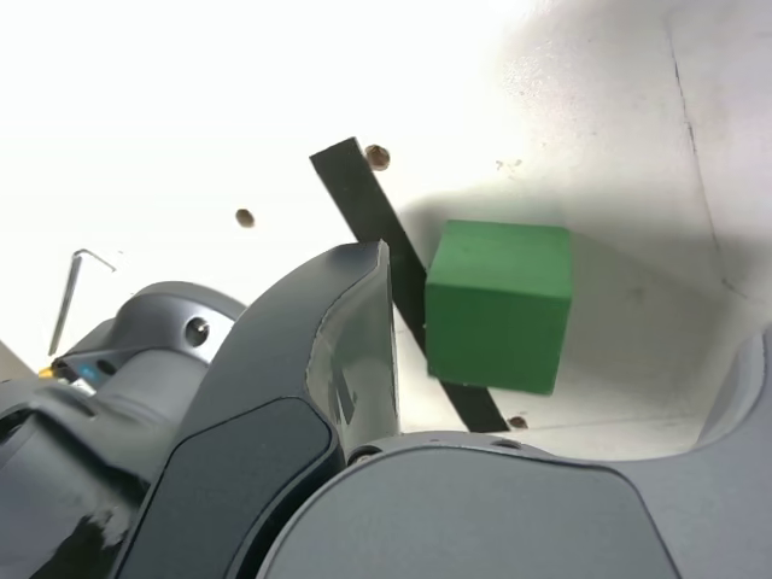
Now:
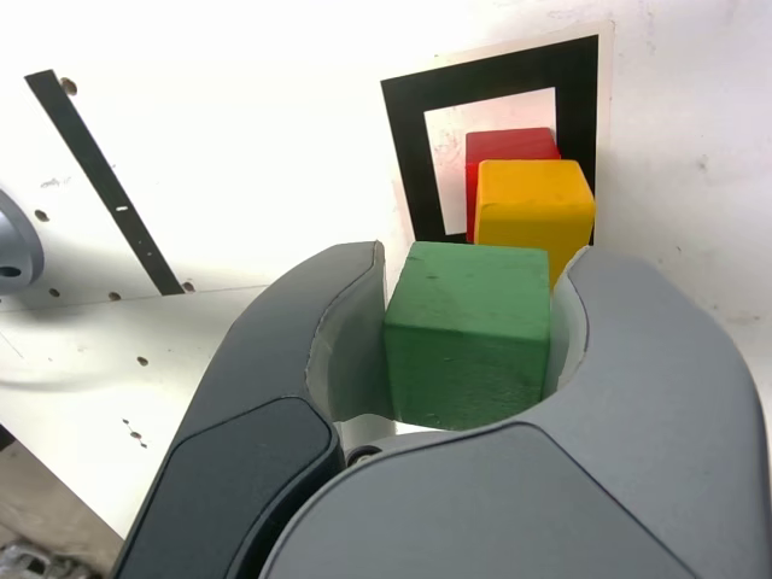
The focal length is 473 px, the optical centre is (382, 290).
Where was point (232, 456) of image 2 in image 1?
on the gripper
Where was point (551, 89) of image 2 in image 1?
out of view
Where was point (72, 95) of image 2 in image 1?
[380, 170]
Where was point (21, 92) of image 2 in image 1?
[302, 180]
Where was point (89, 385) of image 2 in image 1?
hidden
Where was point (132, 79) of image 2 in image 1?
[490, 123]
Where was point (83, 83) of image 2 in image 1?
[402, 148]
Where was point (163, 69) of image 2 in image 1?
[557, 93]
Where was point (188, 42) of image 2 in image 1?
[625, 31]
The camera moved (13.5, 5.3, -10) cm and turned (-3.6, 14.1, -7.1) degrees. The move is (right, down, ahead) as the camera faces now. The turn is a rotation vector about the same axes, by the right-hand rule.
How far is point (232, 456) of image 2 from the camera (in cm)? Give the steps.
In image 1: it moves with the camera, so can't triangulate
Estimated depth ≈ 6.8 cm
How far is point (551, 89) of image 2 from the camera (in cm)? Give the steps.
In image 1: out of view, so can't triangulate
Estimated depth ≈ 21.6 cm
